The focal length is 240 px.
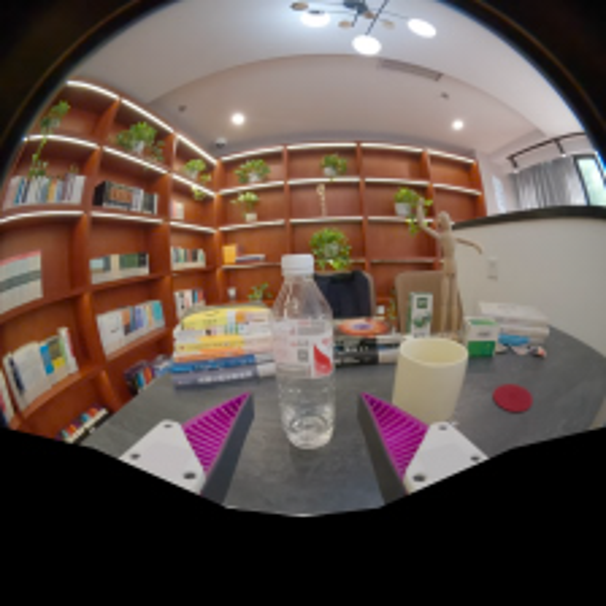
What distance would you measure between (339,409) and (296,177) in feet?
8.404

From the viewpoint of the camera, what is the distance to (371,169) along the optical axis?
225.9cm

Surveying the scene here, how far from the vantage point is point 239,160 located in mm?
2391

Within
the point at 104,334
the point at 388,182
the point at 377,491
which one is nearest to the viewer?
the point at 377,491

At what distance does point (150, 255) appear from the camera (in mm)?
1659

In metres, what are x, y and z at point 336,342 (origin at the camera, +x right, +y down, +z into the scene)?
(0.070, 0.085, 0.495)

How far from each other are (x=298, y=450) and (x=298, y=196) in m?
2.548

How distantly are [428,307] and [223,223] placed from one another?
2.549 m

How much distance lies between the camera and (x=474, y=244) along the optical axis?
410mm

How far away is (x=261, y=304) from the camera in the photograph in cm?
58.1

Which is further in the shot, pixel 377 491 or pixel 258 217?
pixel 258 217

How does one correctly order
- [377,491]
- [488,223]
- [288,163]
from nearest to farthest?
[377,491] → [488,223] → [288,163]

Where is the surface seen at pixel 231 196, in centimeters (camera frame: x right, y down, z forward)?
(-85.4, -124.6, 249.7)

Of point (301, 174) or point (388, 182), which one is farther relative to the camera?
point (301, 174)

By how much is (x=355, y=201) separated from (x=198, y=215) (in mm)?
1764

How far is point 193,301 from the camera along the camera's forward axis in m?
2.244

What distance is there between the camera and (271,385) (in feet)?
1.331

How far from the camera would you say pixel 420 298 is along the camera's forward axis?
49.5cm

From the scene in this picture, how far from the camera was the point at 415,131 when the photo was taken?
1823 millimetres

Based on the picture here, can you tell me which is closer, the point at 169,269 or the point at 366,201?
the point at 169,269

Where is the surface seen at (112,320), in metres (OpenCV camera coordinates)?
(-1.277, 0.123, 1.177)

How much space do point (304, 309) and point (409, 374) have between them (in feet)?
0.434

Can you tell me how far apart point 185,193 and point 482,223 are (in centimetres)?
260.0
